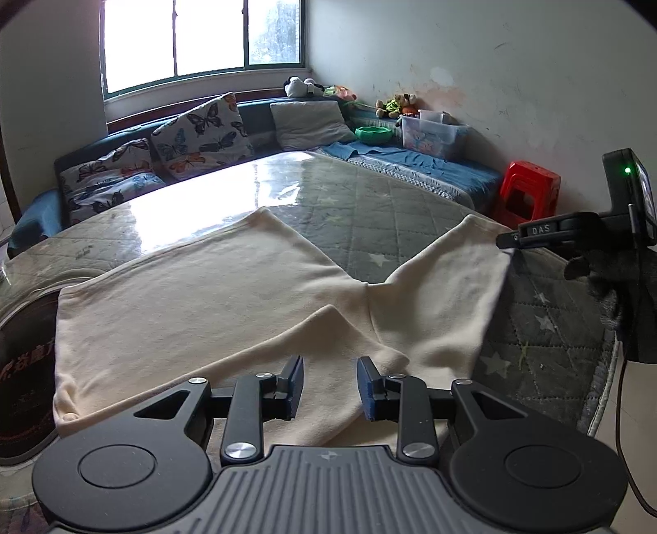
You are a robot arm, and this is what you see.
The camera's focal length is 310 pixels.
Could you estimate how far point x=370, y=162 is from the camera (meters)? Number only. 1.67
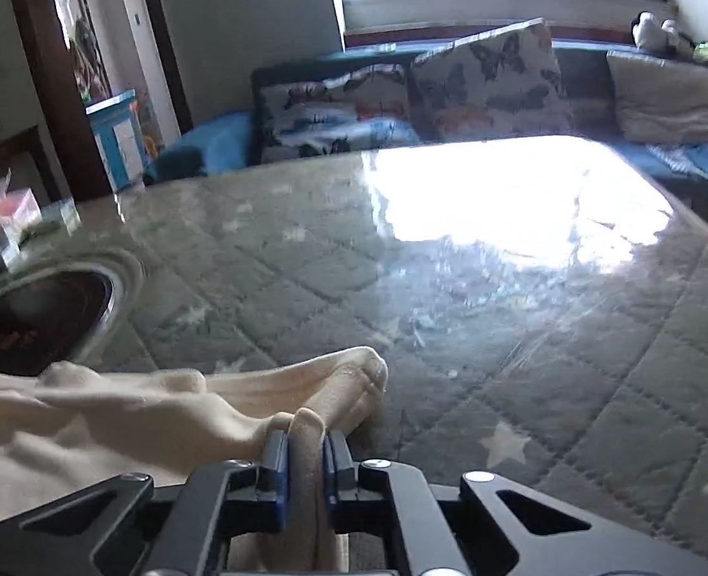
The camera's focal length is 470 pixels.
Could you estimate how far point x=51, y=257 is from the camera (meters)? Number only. 0.46
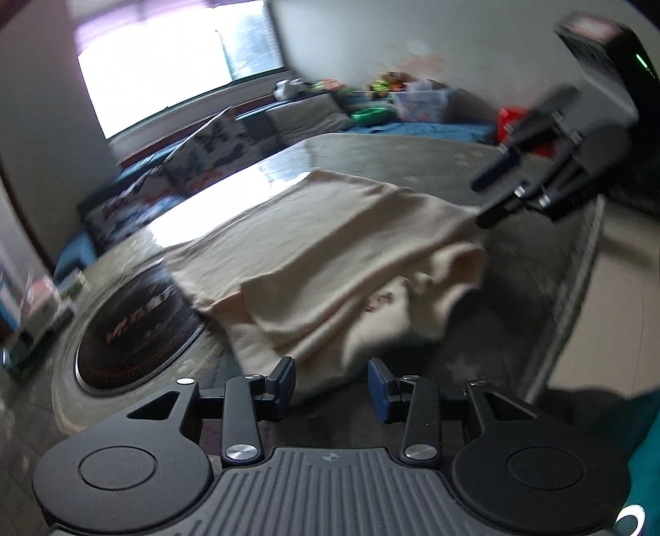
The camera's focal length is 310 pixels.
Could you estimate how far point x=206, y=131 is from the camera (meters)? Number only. 1.73
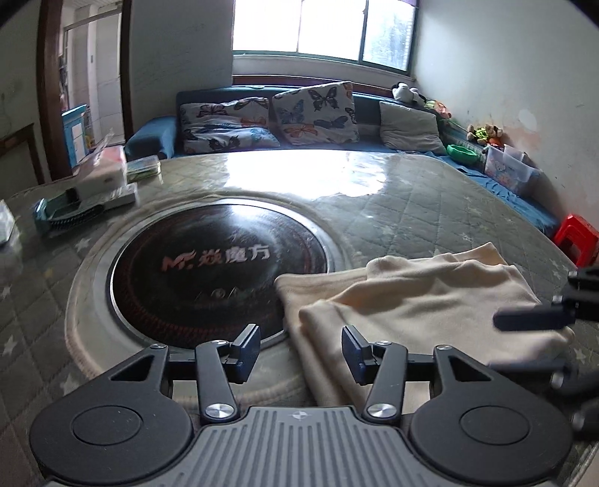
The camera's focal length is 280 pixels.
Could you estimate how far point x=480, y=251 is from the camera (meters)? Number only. 0.29
